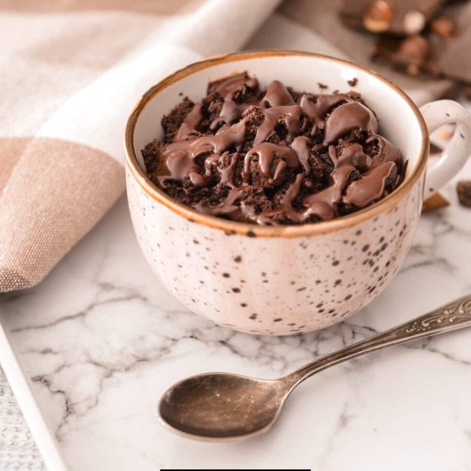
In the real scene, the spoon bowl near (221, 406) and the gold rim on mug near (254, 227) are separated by 6.0 cm, point to point.
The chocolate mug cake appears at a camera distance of 27.3 cm.
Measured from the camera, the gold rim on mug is 24.9 cm away.
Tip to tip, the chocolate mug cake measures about 8.1 cm.
